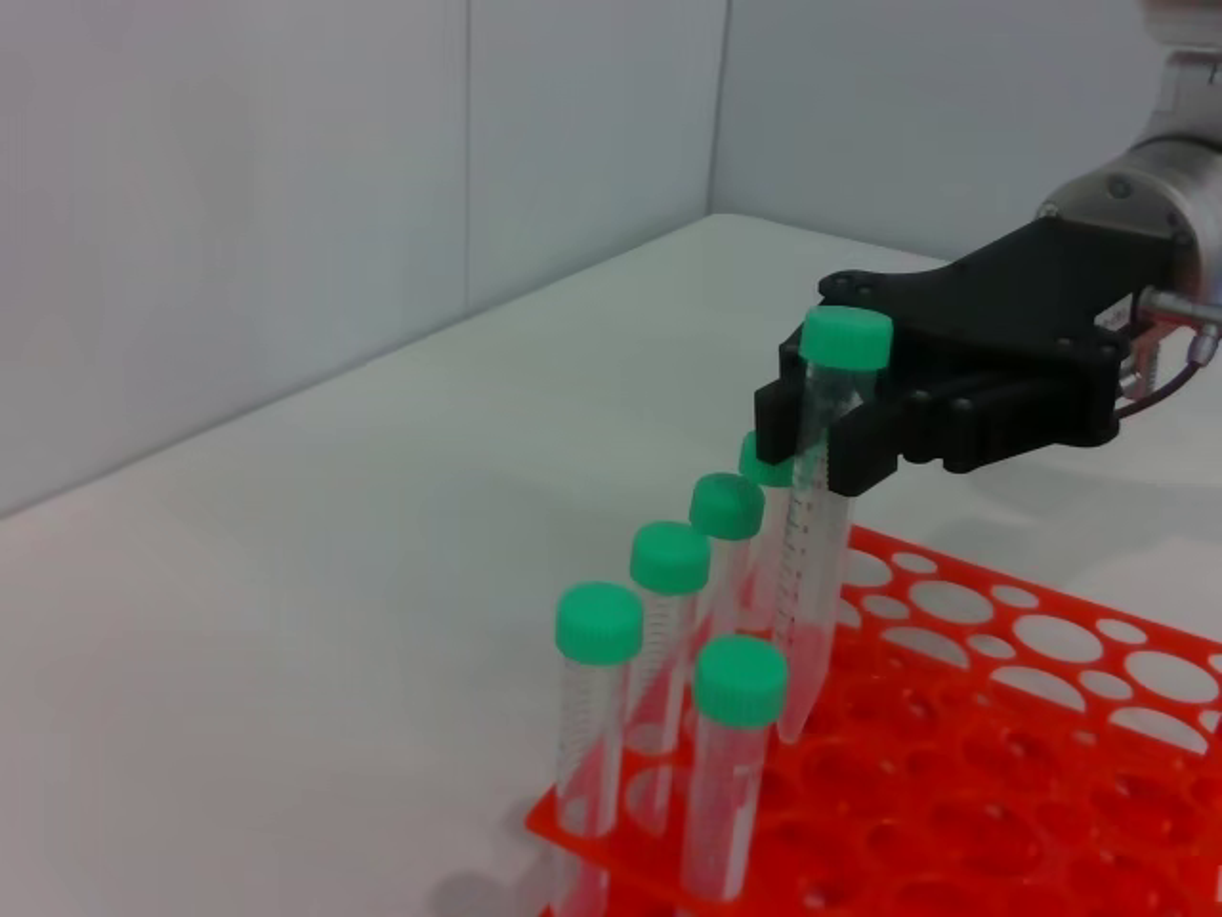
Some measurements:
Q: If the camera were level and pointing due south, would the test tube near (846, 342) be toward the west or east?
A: West.
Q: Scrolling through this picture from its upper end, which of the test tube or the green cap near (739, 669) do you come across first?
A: The test tube.
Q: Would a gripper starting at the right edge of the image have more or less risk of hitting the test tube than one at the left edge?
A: More.
